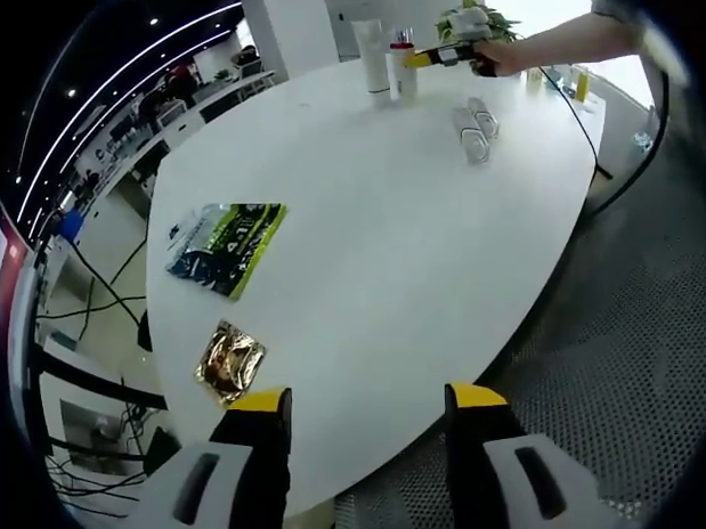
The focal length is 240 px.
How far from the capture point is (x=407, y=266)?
0.185 metres

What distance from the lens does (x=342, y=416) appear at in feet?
0.438

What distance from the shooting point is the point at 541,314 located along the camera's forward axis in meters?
0.138

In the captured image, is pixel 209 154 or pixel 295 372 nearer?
pixel 295 372

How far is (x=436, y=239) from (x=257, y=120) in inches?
22.74

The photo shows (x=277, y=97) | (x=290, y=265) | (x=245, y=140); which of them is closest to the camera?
(x=290, y=265)

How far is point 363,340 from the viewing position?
16.0 centimetres

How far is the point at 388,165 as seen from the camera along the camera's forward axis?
26.4cm

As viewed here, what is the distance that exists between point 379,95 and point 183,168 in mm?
509

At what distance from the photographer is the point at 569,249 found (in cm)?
16.1

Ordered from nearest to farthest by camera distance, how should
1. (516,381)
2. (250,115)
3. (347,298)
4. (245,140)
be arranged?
(516,381)
(347,298)
(245,140)
(250,115)

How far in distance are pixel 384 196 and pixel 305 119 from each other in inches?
12.55

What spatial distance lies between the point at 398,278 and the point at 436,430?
113mm

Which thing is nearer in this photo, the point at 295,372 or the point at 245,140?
the point at 295,372

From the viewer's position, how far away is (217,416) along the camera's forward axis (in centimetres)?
14.4

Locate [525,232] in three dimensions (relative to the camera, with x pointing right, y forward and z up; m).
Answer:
(0.158, 0.180, 0.033)

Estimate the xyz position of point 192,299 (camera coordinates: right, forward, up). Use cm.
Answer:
(-17.4, 21.7, -3.5)

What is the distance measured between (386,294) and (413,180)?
136mm

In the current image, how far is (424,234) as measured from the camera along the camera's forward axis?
19.9 centimetres

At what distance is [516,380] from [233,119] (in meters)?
0.907

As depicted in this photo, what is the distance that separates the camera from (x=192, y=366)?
0.567 ft

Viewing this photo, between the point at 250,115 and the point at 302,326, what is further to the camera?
the point at 250,115

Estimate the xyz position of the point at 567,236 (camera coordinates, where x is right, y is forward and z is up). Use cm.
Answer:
(21.0, 16.6, 3.2)
